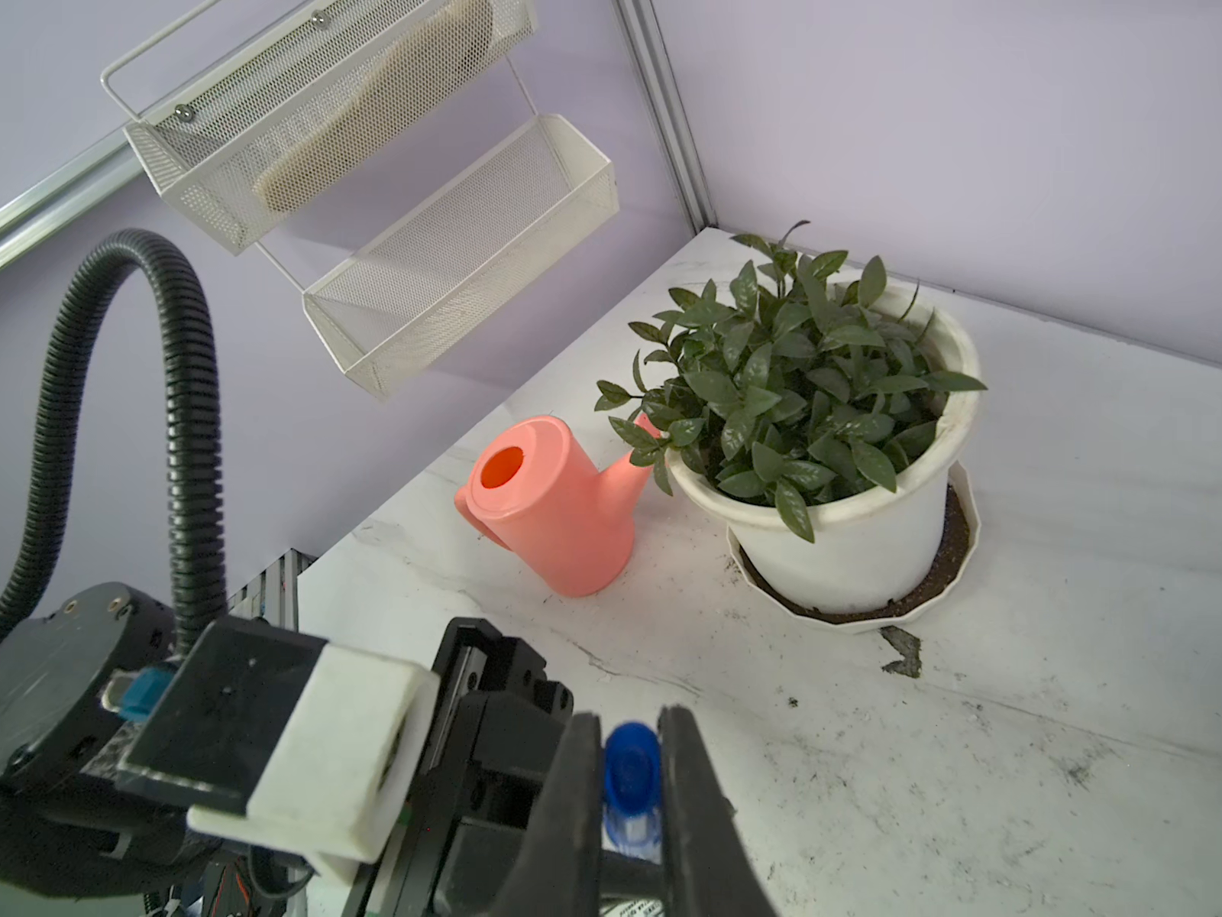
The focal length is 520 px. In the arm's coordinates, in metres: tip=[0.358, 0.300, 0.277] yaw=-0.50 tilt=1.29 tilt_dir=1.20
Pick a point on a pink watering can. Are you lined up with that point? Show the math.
Pink watering can: pixel (555, 507)
Spot straight below the gripper: (620, 738)
Offset right in the image ≈ -0.119 m
Offset up in the image ≈ 0.205 m
Image right, in the arm's axes = (cos(yaw), sin(yaw)) = (cos(-0.50), sin(-0.50)) = (0.878, -0.479)
Image up, in the arm's axes = (-sin(yaw), cos(yaw)) = (0.479, 0.878)
Move = offset right × image right + offset up × image up = -0.119 × (0.878, -0.479) + 0.205 × (0.479, 0.878) = (-0.006, 0.237) m
Goal = tip + move = (0.358, 0.300) + (-0.006, 0.237) = (0.352, 0.537) m
Length of the move = √((-0.006)² + 0.237²) = 0.237 m
Lined up (within 0.02 m)? 0.237 ≥ 0.02, so no
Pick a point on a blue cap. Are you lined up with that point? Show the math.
Blue cap: pixel (632, 750)
Spot straight below the gripper: (620, 738)
Offset right in the image ≈ 0.006 m
Offset up in the image ≈ -0.005 m
Image right, in the arm's axes = (cos(yaw), sin(yaw)) = (cos(-0.50), sin(-0.50)) = (0.878, -0.479)
Image up, in the arm's axes = (-sin(yaw), cos(yaw)) = (0.479, 0.878)
Move = offset right × image right + offset up × image up = 0.006 × (0.878, -0.479) + (-0.005) × (0.479, 0.878) = (0.003, -0.007) m
Goal = tip + move = (0.358, 0.300) + (0.003, -0.007) = (0.361, 0.293) m
Length of the move = √(0.003² + (-0.007)²) = 0.008 m
Lined up (within 0.02 m)? 0.008 < 0.02, so yes
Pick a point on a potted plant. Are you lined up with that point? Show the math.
Potted plant: pixel (810, 412)
Spot straight below the gripper: (620, 738)
Offset right in the image ≈ 0.060 m
Offset up in the image ≈ 0.157 m
Image right, in the arm's axes = (cos(yaw), sin(yaw)) = (cos(-0.50), sin(-0.50)) = (0.878, -0.479)
Image up, in the arm's axes = (-sin(yaw), cos(yaw)) = (0.479, 0.878)
Move = offset right × image right + offset up × image up = 0.060 × (0.878, -0.479) + 0.157 × (0.479, 0.878) = (0.128, 0.109) m
Goal = tip + move = (0.358, 0.300) + (0.128, 0.109) = (0.486, 0.409) m
Length of the move = √(0.128² + 0.109²) = 0.168 m
Lined up (within 0.02 m)? 0.168 ≥ 0.02, so no
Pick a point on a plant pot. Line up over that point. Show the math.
Plant pot: pixel (866, 558)
Spot straight below the gripper: (620, 738)
Offset right in the image ≈ 0.068 m
Offset up in the image ≈ 0.125 m
Image right, in the arm's axes = (cos(yaw), sin(yaw)) = (cos(-0.50), sin(-0.50)) = (0.878, -0.479)
Image up, in the arm's axes = (-sin(yaw), cos(yaw)) = (0.479, 0.878)
Move = offset right × image right + offset up × image up = 0.068 × (0.878, -0.479) + 0.125 × (0.479, 0.878) = (0.120, 0.077) m
Goal = tip + move = (0.358, 0.300) + (0.120, 0.077) = (0.478, 0.377) m
Length of the move = √(0.120² + 0.077²) = 0.143 m
Lined up already (within 0.02 m)? 0.143 ≥ 0.02, so no
